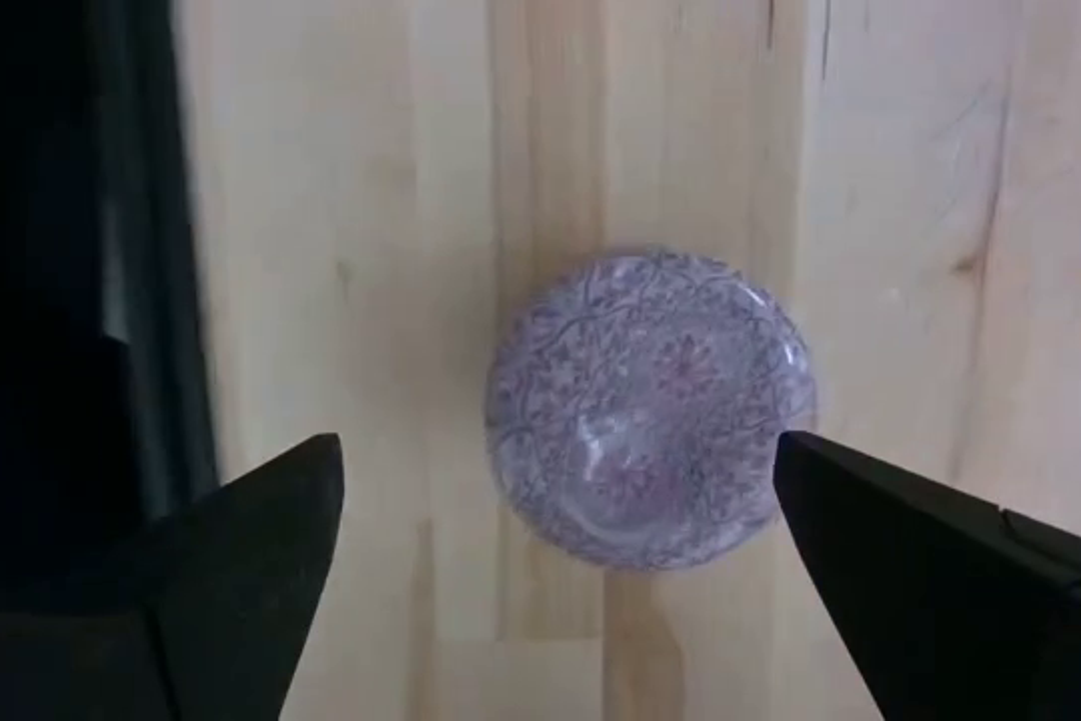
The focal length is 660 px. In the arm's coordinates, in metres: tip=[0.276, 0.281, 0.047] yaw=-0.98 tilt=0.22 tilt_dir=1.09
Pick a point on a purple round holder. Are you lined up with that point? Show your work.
Purple round holder: pixel (649, 407)
Spot straight below the gripper: (580, 441)
Gap right in the image ≈ 0.013 m
Gap up in the image ≈ 0.007 m
Image right, in the arm's axes = (cos(yaw), sin(yaw)) = (cos(-0.98), sin(-0.98)) = (0.557, -0.830)
Image up, in the arm's axes = (-sin(yaw), cos(yaw)) = (0.830, 0.557)
Move = gap right × image right + gap up × image up = 0.013 × (0.557, -0.830) + 0.007 × (0.830, 0.557) = (0.013, -0.007) m
Goal = tip + move = (0.276, 0.281) + (0.013, -0.007) = (0.289, 0.274) m
Length of the move = √(0.013² + (-0.007)²) = 0.015 m
Lined up (within 0.02 m)? 0.015 < 0.02, so yes
